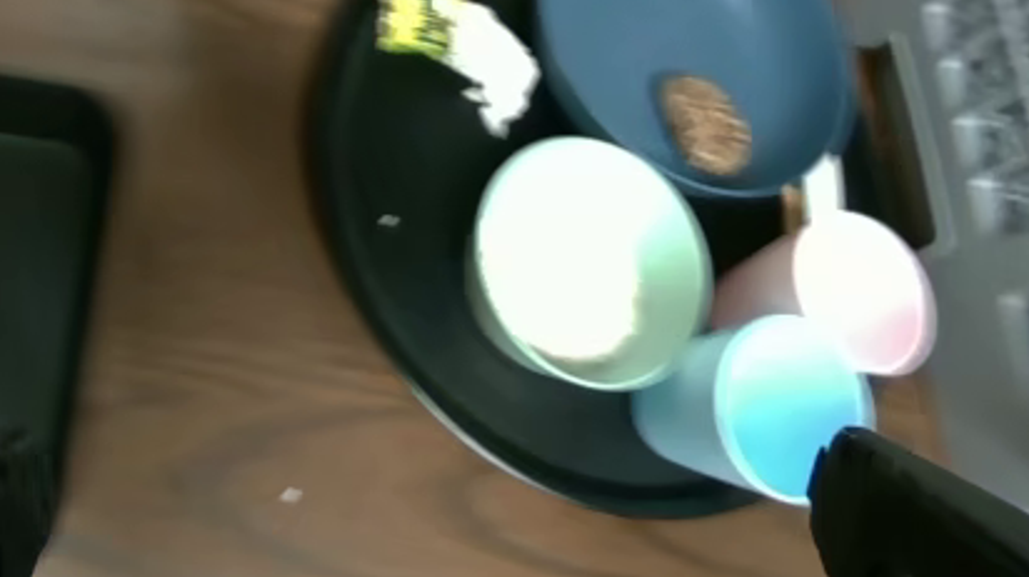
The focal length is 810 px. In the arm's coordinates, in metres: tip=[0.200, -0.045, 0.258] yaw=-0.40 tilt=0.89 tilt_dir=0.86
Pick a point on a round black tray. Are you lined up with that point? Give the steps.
Round black tray: at (398, 310)
Spot straight below the gripper: (195, 496)
Error right in the image ≈ 0.082 m
Error up in the image ≈ 0.083 m
Image right, in the arm's axes = (cos(yaw), sin(yaw)) = (cos(-0.40), sin(-0.40)) = (0.921, -0.389)
Image up, in the arm's axes = (-sin(yaw), cos(yaw)) = (0.389, 0.921)
Move = error right × image right + error up × image up = 0.082 × (0.921, -0.389) + 0.083 × (0.389, 0.921) = (0.108, 0.045) m
Target = tip + move = (0.200, -0.045) + (0.108, 0.045) = (0.308, 0.000) m
Length of the move = √(0.108² + 0.045²) = 0.117 m
Lined up (within 0.02 m)? 0.117 ≥ 0.02, so no
